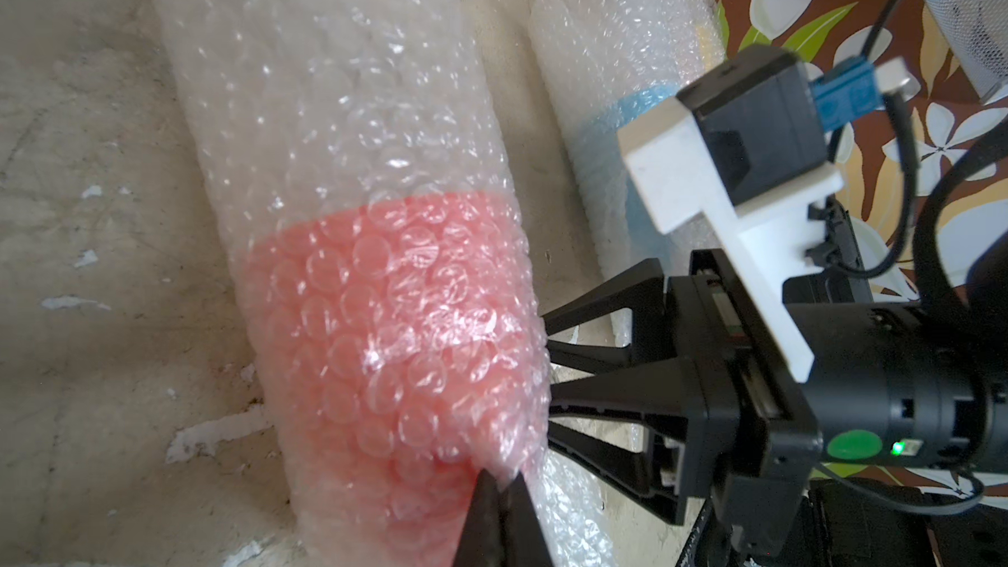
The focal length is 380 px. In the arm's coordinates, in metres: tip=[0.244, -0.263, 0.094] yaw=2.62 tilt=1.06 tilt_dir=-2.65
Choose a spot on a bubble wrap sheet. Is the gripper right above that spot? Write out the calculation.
Bubble wrap sheet: pixel (331, 82)
Spot straight below the gripper: (356, 471)
Gap right in the image ≈ -0.056 m
Gap up in the image ≈ 0.087 m
Image right, in the arm's axes = (cos(yaw), sin(yaw)) = (cos(2.62), sin(2.62)) = (-0.867, 0.498)
Image up, in the arm's axes = (-sin(yaw), cos(yaw)) = (-0.498, -0.867)
Move = gap right · image right + gap up · image up = -0.056 · (-0.867, 0.498) + 0.087 · (-0.498, -0.867) = (0.005, -0.103) m
Target = tip + move = (0.244, -0.263) + (0.005, -0.103) = (0.249, -0.366) m
Distance to move = √(0.005² + (-0.103)²) = 0.103 m
Lined up (within 0.02 m)? 0.103 ≥ 0.02, so no
